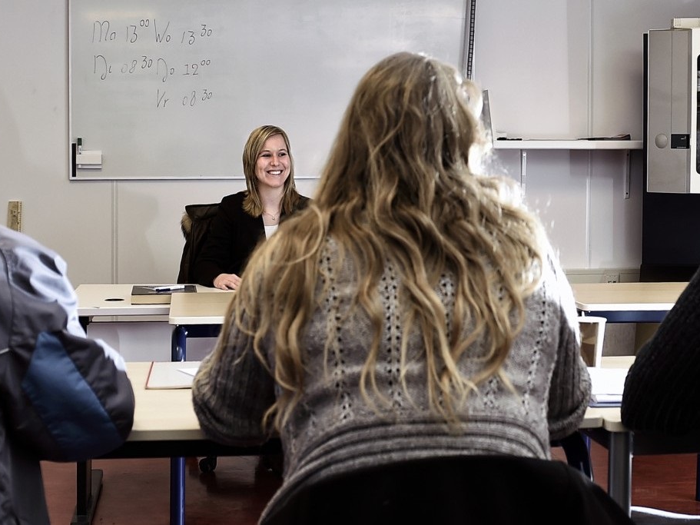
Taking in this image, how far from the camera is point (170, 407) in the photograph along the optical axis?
1849mm

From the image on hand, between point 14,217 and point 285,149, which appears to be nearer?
point 285,149

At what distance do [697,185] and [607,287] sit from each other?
114 centimetres

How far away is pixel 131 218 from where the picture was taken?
5.12 m

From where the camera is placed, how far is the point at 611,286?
13.7 feet

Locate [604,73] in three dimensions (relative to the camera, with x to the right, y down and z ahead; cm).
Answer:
(137, -102, 544)

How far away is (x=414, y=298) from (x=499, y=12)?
4.39 m

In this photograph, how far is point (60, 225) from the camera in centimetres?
509

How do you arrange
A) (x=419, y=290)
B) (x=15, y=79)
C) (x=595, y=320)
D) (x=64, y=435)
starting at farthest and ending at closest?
(x=15, y=79), (x=595, y=320), (x=64, y=435), (x=419, y=290)

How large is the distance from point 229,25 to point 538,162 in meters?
1.79

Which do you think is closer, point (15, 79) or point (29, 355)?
point (29, 355)

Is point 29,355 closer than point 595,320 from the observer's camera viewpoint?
Yes

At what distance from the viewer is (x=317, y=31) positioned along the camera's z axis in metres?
5.15

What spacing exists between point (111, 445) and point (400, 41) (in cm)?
398

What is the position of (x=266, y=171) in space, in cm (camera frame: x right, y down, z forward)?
(-35, -37, 416)

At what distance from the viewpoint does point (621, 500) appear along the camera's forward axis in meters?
1.77

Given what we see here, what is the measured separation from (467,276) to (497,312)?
0.06 m

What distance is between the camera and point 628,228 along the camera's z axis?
5518 mm

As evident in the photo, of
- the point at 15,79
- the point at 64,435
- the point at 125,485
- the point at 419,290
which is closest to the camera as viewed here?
the point at 419,290

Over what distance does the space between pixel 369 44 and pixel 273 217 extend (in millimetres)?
1420

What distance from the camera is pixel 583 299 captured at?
362 centimetres

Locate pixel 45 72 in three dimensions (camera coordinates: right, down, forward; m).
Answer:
(-1.51, -0.94, 4.99)

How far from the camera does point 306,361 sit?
49.4 inches
